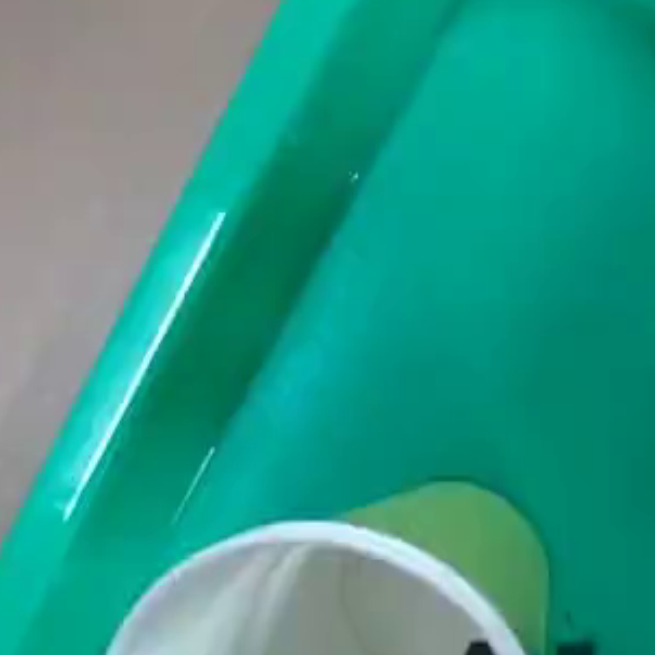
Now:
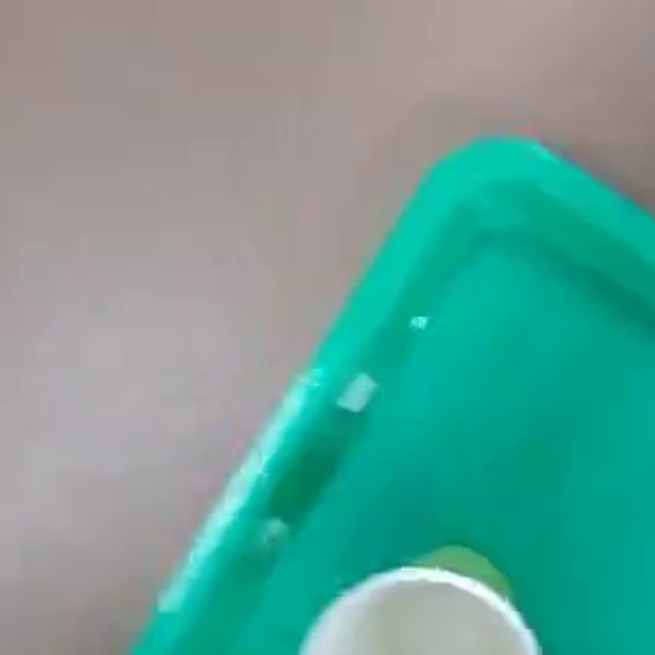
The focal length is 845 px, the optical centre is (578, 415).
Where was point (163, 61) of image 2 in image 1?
out of view
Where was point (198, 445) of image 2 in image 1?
[58, 329]
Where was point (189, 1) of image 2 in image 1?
out of view
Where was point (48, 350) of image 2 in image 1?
out of view
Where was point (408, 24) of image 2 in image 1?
out of view
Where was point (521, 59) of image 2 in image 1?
out of view
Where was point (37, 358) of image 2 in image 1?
out of view
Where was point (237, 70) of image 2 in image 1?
out of view
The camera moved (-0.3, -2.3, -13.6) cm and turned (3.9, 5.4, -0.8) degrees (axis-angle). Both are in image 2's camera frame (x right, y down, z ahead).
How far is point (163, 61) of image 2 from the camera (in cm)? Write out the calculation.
Match in image 1: out of view, so can't triangulate
Depth by eye ≈ 34.0 cm
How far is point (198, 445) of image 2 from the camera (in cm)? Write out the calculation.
Match in image 1: (58, 329)
Lens distortion: too large to triangulate
Depth by eye ≈ 34.7 cm
